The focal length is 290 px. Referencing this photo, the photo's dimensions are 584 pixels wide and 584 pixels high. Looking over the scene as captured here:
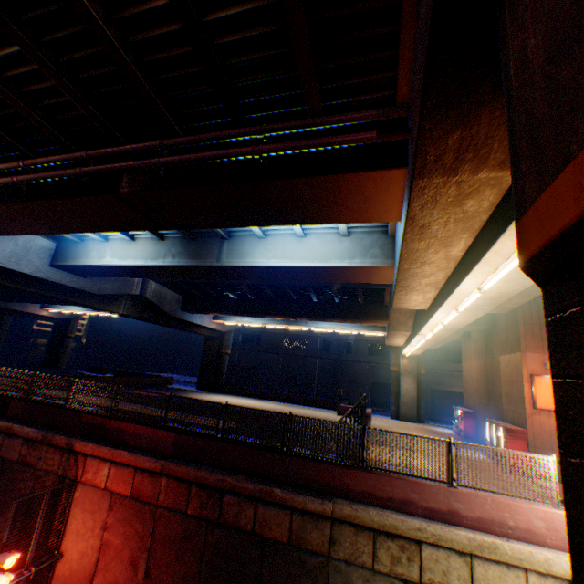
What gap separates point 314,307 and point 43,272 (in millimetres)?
16764

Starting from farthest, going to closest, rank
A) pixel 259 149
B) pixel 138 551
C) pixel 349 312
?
pixel 349 312 → pixel 138 551 → pixel 259 149

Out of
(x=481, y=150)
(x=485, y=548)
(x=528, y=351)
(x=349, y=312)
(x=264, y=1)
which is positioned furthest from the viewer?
(x=349, y=312)

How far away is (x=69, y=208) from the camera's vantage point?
8.95m

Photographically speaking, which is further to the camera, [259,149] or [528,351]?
[528,351]

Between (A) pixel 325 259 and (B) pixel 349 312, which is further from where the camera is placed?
(B) pixel 349 312

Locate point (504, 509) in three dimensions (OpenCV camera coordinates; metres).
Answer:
(5.65, 5.79, 7.77)

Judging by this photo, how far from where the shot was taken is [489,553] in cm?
734

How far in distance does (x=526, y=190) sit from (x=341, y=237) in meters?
9.65

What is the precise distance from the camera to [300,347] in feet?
144

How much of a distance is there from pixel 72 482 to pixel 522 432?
20070 millimetres

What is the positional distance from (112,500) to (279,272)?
418 inches

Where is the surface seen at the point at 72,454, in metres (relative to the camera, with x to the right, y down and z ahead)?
(-8.77, 6.51, 11.66)

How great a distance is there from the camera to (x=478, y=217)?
18.0ft

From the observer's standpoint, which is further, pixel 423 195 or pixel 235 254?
pixel 235 254

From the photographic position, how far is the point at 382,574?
798 centimetres

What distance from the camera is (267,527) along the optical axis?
9.03 metres

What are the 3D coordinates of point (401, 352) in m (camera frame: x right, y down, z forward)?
(10.38, 5.78, 27.80)

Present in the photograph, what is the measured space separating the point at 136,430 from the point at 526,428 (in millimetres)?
17897

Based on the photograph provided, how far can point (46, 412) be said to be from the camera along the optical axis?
12859 mm

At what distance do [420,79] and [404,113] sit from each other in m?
2.03

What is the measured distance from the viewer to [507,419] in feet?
53.9

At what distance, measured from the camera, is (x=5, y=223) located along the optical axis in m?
10.7
